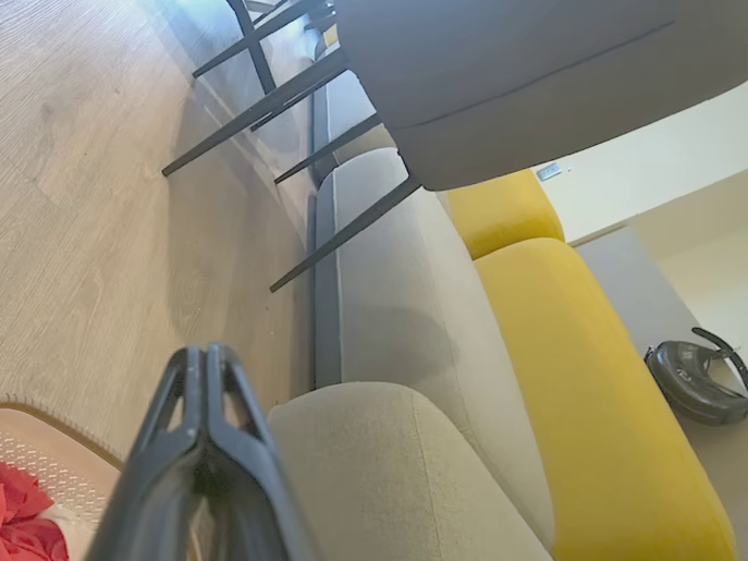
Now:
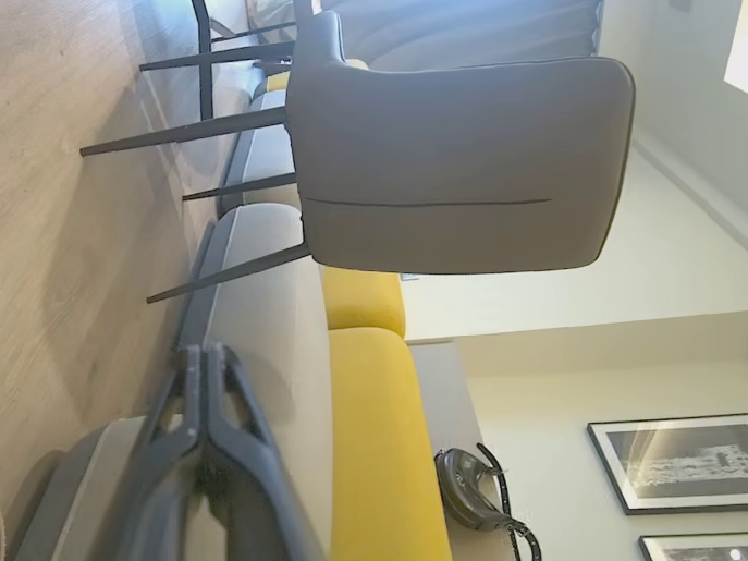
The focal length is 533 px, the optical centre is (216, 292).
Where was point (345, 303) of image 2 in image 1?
[483, 225]
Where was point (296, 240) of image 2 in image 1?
[401, 176]
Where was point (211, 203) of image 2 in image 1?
[305, 175]
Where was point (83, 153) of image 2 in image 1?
[165, 173]
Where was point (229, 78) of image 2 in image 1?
[285, 52]
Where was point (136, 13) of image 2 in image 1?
[173, 28]
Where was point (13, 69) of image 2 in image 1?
[80, 121]
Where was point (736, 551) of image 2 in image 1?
out of view
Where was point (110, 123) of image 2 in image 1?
[182, 136]
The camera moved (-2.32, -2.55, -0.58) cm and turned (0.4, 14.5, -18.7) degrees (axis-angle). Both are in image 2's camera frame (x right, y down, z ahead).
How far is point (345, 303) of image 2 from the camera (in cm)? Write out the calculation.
Match in image 1: (483, 225)
Lens distortion: small
Without the rotation = (483, 225) rotated by (-0.4, -14.5, 18.7) degrees = (338, 295)
Parallax in y = 295 − 303 = -8 px, too small to triangulate
Depth ≈ 225.5 cm
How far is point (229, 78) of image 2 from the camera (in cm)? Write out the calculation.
Match in image 1: (285, 52)
Lens distortion: small
Without the rotation = (285, 52) rotated by (-0.4, -14.5, 18.7) degrees = (223, 73)
Parallax in x = 223 − 229 = -6 px, too small to triangulate
Depth ≈ 220.8 cm
